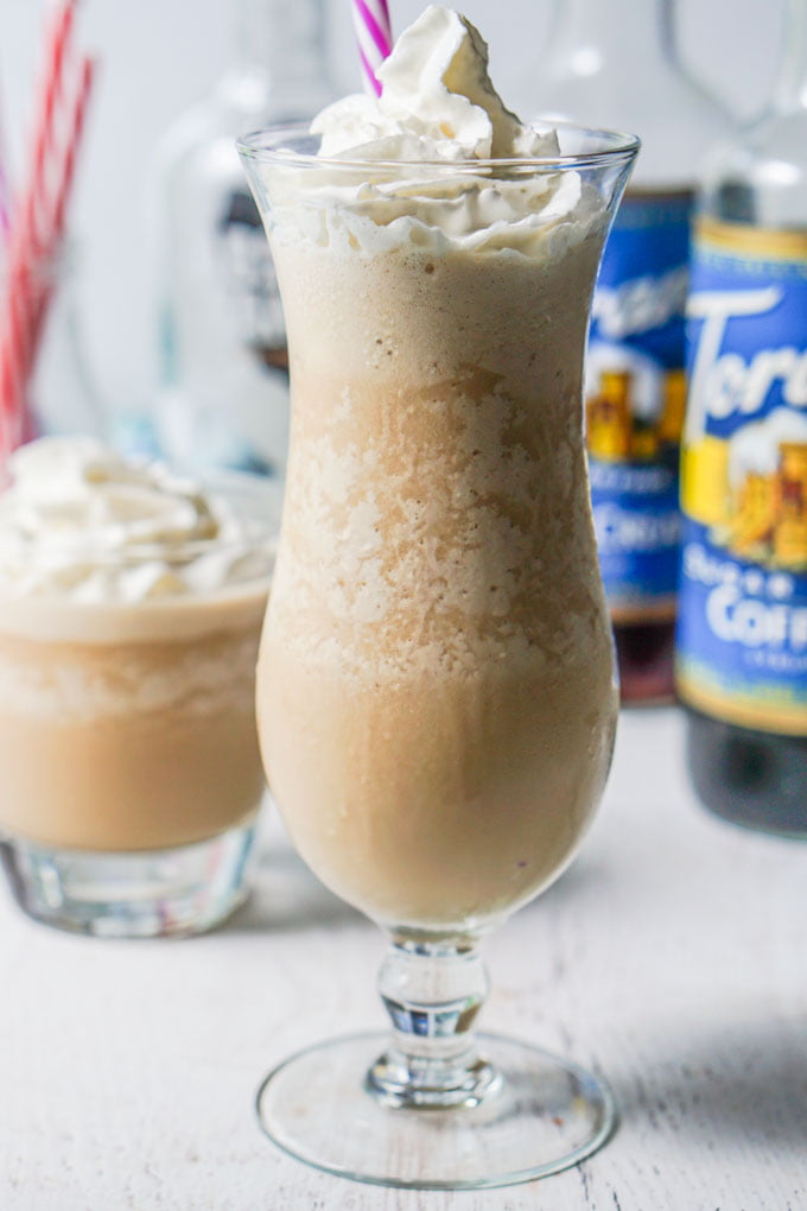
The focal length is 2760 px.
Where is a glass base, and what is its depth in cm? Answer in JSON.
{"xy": [434, 1141], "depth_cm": 55.8}
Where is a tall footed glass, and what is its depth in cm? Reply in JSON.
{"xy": [437, 628], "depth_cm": 52.8}
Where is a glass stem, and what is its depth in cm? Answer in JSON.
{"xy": [432, 1026], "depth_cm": 56.6}
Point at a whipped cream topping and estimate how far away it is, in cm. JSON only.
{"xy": [432, 163], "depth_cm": 50.7}
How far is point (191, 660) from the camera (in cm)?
63.0
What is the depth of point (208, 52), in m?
0.947
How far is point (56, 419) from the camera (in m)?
0.782
